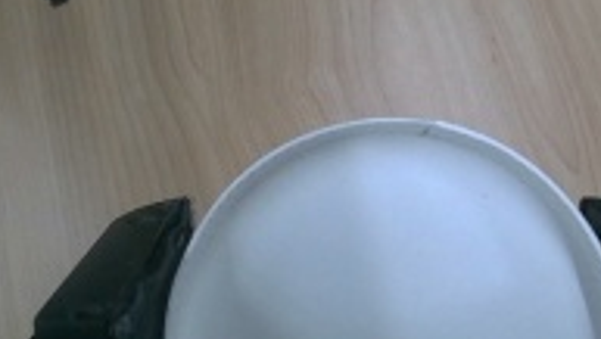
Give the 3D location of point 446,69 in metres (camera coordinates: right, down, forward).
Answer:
(0.069, -0.047, 0.320)

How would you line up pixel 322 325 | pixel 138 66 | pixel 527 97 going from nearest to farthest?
pixel 322 325
pixel 527 97
pixel 138 66

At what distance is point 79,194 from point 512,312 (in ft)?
0.885

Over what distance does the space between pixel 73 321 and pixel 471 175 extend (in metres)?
0.048

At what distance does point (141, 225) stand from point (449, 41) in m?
0.261

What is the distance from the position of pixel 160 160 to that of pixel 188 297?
0.243 m

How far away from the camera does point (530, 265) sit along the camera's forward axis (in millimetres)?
78

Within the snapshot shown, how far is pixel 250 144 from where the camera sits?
0.316 metres

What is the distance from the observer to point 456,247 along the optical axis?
0.259 ft

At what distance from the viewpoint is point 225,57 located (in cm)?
33.1

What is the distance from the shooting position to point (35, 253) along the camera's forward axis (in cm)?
30.8

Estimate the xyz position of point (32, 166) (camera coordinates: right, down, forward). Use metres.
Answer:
(-0.125, -0.001, 0.321)

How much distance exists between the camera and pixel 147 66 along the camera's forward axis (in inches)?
13.09

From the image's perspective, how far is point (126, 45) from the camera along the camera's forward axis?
33.7 cm

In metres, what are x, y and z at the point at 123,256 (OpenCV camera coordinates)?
(-0.021, 0.011, 0.081)

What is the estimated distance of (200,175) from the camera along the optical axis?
0.313 metres

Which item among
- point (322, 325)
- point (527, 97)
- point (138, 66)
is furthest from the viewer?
point (138, 66)

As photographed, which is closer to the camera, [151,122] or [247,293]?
[247,293]

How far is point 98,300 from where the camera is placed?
72mm

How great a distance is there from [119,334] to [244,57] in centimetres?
27.1

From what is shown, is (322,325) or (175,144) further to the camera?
(175,144)

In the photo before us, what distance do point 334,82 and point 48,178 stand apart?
0.141 meters

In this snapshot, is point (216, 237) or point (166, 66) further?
point (166, 66)
